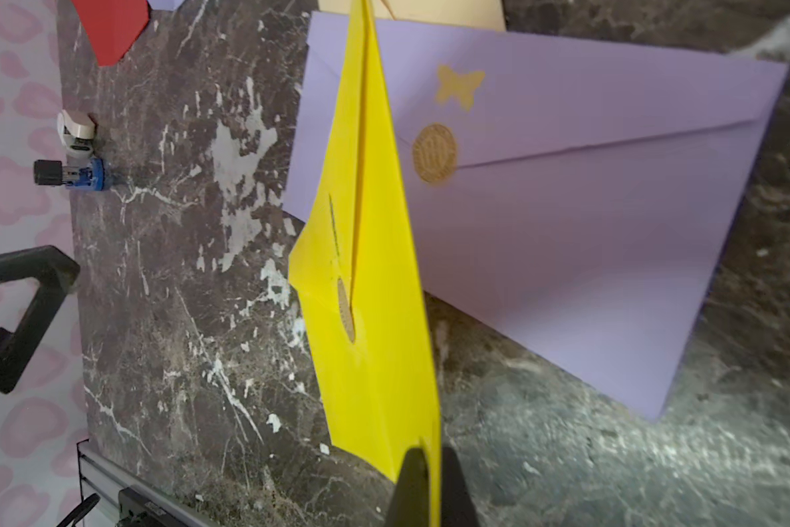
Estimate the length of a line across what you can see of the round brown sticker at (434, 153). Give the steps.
Physical size ≈ 2.5 cm
Edge pixels: (430, 124), (439, 181)
Size in the image = √((439 - 430)² + (181 - 124)²) = 58 px
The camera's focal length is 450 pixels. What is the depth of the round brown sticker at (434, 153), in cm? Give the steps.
Distance = focal length · physical size / size in the image = 450 · 2.5 / 58 = 19.4 cm
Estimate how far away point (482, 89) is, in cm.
18.6
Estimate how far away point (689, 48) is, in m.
0.139
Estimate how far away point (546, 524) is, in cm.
17.5
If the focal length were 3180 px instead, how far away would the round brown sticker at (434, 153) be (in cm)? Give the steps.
Distance = focal length · physical size / size in the image = 3180 · 2.5 / 58 = 137.1 cm
